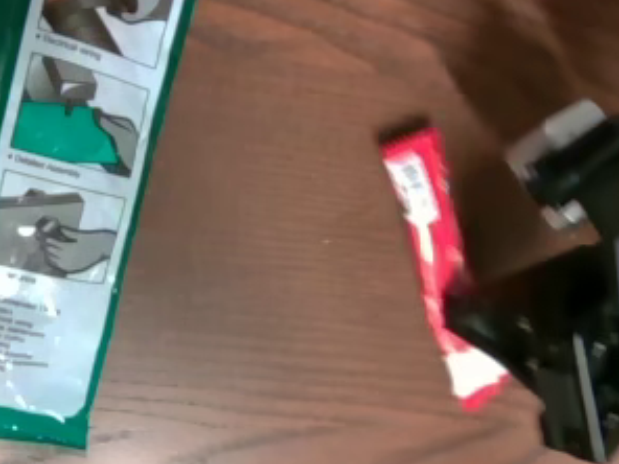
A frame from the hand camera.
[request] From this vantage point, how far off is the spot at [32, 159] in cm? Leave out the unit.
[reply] 27
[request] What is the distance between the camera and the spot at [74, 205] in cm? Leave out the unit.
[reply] 28
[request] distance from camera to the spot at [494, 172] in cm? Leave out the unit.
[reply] 37
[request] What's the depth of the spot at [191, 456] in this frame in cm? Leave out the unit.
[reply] 33
